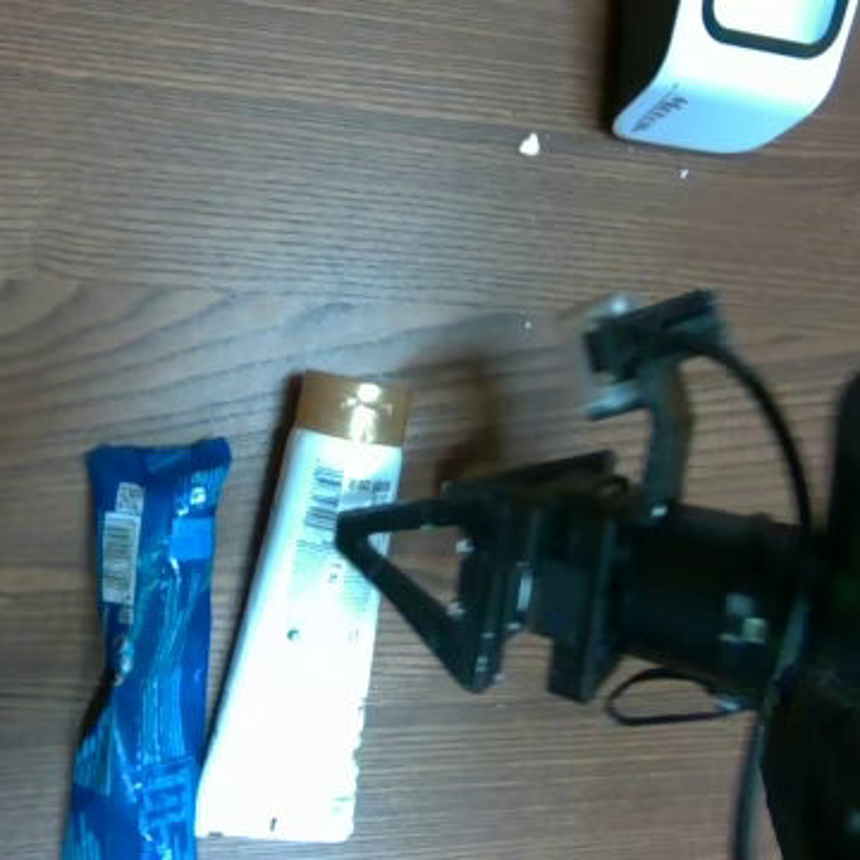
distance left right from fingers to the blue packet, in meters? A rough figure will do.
Left by 0.08 m.
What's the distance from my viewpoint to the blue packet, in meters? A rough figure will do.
About 0.32 m.
